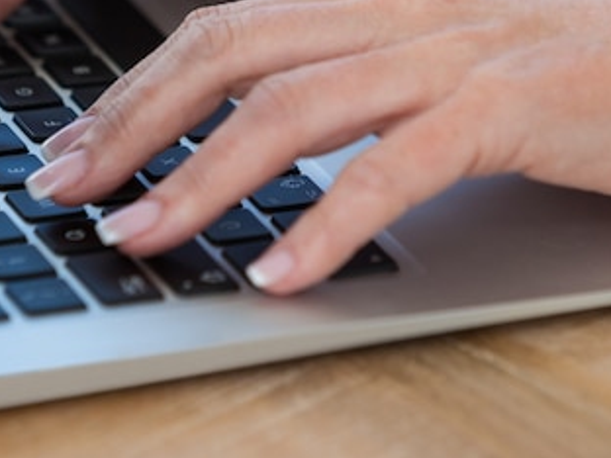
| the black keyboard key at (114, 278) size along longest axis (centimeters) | 2.4 |
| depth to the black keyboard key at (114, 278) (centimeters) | 63.9 |
